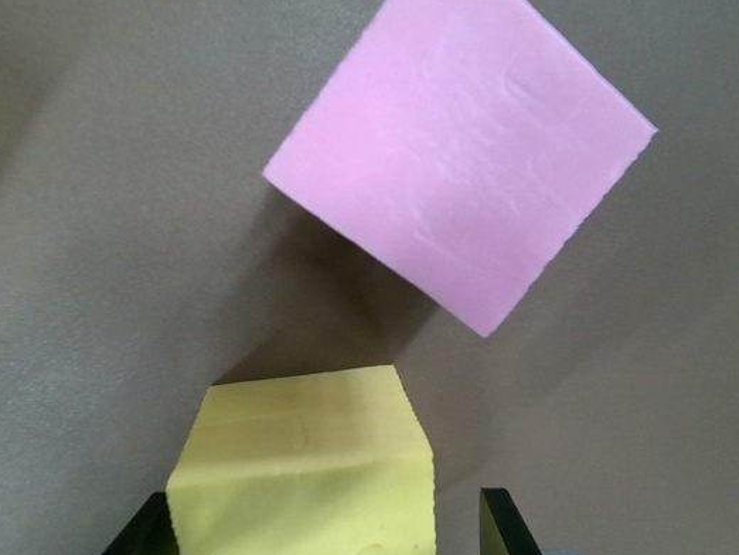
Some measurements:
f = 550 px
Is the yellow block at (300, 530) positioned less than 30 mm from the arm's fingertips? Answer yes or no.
no
